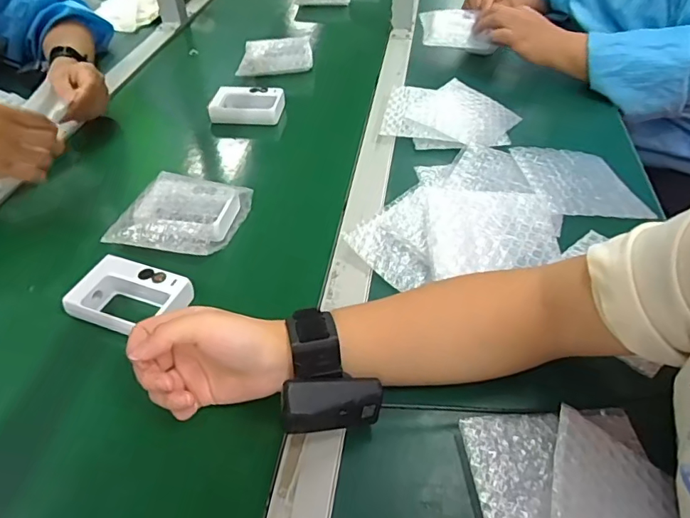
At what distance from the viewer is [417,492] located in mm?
347

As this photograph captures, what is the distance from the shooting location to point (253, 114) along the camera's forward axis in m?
0.673

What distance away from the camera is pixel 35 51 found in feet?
2.610

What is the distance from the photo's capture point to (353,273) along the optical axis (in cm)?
47.3

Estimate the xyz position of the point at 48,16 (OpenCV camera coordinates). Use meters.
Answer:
(-0.466, -0.381, 0.770)

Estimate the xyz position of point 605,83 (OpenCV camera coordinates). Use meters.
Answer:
(0.353, -0.238, 0.665)

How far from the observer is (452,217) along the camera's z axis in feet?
1.528

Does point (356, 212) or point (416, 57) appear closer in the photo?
point (356, 212)

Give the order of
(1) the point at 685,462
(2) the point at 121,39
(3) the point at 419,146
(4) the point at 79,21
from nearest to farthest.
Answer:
(1) the point at 685,462 → (3) the point at 419,146 → (4) the point at 79,21 → (2) the point at 121,39

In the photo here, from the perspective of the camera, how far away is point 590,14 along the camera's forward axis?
29.59 inches

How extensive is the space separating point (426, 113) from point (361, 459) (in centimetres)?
43.8

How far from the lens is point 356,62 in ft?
3.375

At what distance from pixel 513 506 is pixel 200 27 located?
3.414ft

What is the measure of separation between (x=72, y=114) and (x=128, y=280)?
34.1cm

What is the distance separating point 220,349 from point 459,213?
260 millimetres

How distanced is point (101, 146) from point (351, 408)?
561mm

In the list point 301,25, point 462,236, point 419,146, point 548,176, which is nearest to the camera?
point 462,236

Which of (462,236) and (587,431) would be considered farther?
(462,236)

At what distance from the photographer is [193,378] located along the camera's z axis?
1.199 feet

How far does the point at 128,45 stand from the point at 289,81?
0.330 meters

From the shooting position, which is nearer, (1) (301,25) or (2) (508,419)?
(2) (508,419)

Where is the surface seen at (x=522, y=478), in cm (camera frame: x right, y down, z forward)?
(11.7, 14.5, 32.3)

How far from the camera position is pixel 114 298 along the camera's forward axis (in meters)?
0.464
